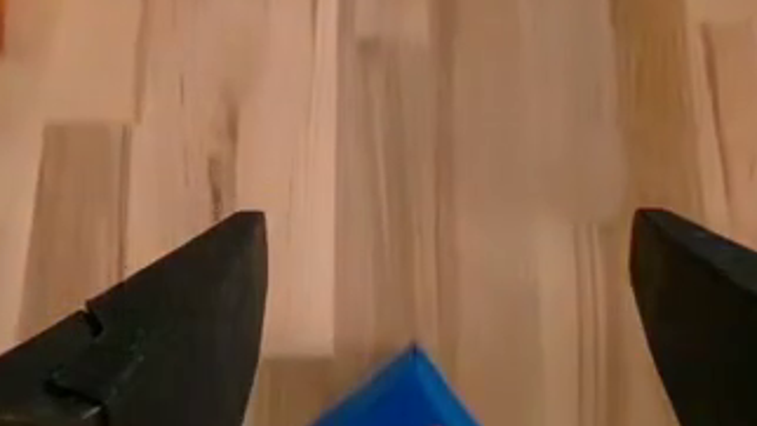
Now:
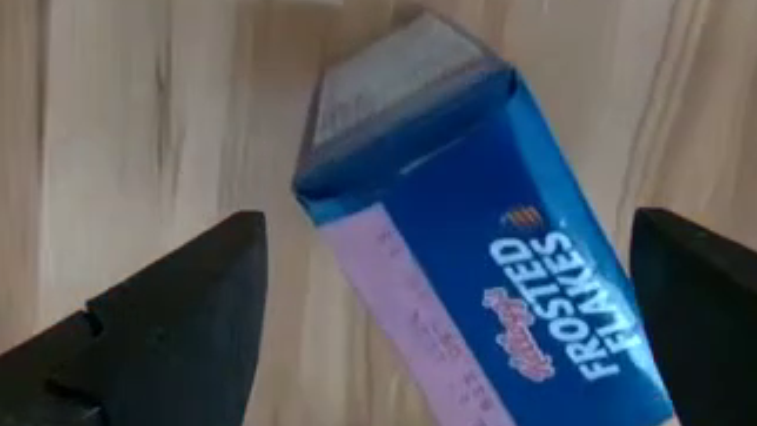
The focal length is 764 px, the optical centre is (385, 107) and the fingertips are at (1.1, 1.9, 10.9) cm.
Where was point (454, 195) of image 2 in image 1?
[388, 425]
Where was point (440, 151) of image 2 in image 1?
[376, 398]
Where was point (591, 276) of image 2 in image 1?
out of view
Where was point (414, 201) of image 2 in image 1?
out of view
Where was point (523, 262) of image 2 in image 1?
out of view
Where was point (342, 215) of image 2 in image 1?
out of view
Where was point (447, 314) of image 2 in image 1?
out of view
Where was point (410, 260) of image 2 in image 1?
out of view
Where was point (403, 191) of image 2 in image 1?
out of view
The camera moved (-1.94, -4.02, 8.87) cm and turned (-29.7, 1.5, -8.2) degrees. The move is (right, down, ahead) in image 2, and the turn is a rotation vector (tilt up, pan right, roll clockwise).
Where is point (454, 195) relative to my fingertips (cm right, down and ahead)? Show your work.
In image 1: (388, 425)
Lens distortion: small
Corrected for the turn = (388, 425) rotated by (29.7, -1.5, 8.2) degrees = (353, 9)
Shift in y = 9 - 195 = -186 px
Pixels from centre = 9 - 107 = -98 px
Depth = (focal length · move down - pixels from centre · move ahead) / shift = (764 · (-4.02) - (-98) · 8.87) / (-186) = (-3071.28 - (-869.26)) / (-186) = -2202.02 / (-186) = 11.8 cm
Right of the camera = (x - centre x) · depth / focal length = (454 - 385) · 11.8 / 764 = 1.1 cm
Down from the camera = (y - centre y) · depth / focal length = (195 - 107) · 11.8 / 764 = 1.4 cm
From the fingertips = (right, down, depth) - fingertips = (1.1, 1.4, 11.8) - (1.1, 1.9, 10.9) = (0.0, -0.5, 0.9) cm
Would the fingertips close on that exact spot? maybe
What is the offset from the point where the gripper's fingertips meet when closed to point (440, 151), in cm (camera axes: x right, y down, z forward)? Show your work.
In image 1: (376, 398)
Lens distortion: small
Corrected for the turn = (376, 398) rotated by (29.7, -1.5, 8.2) degrees = (345, -16)
Shift in y = -16 - 151 = -167 px
Pixels from centre = -16 - 107 = -123 px
Depth = (focal length · move down - pixels from centre · move ahead) / shift = (764 · (-4.02) - (-123) · 8.87) / (-167) = (-3071.28 - (-1091.01)) / (-167) = -1980.27 / (-167) = 11.9 cm
Right of the camera = (x - centre x) · depth / focal length = (440 - 385) · 11.9 / 764 = 0.9 cm
Down from the camera = (y - centre y) · depth / focal length = (151 - 107) · 11.9 / 764 = 0.7 cm
From the fingertips = (right, down, depth) - fingertips = (0.9, 0.7, 11.9) - (1.1, 1.9, 10.9) = (-0.2, -1.2, 1.0) cm
Would the fingertips close on that exact spot? maybe
